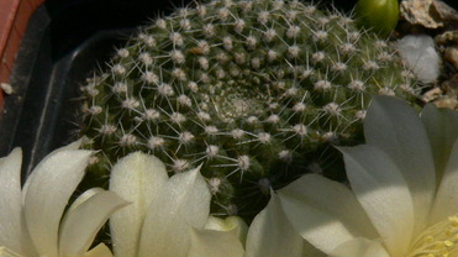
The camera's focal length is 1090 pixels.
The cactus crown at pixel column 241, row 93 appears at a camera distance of 12 cm.
